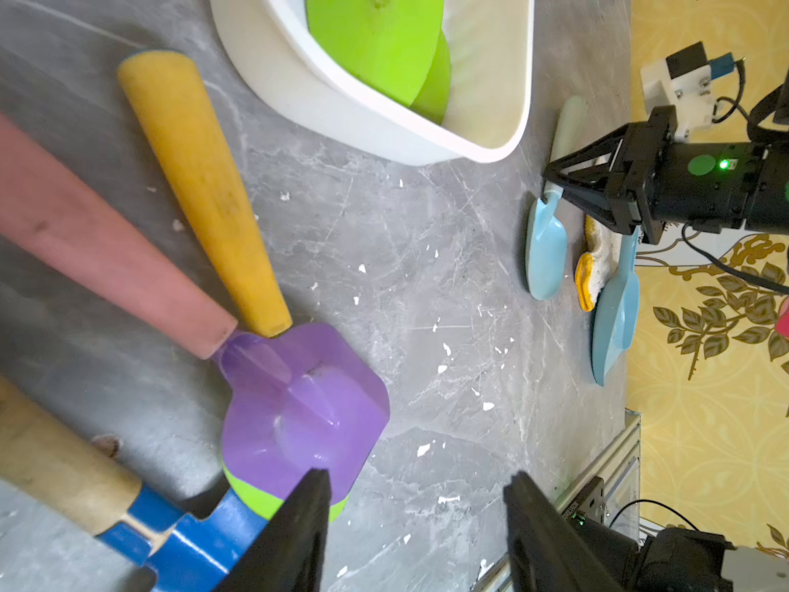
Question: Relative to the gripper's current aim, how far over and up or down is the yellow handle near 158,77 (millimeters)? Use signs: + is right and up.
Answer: -84, 98

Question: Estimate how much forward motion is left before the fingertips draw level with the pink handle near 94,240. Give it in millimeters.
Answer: 34

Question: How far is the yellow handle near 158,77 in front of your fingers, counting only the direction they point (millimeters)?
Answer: 71

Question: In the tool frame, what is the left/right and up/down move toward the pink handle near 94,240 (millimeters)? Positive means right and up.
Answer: -93, 57

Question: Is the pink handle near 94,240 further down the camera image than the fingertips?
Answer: no

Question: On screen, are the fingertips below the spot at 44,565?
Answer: no

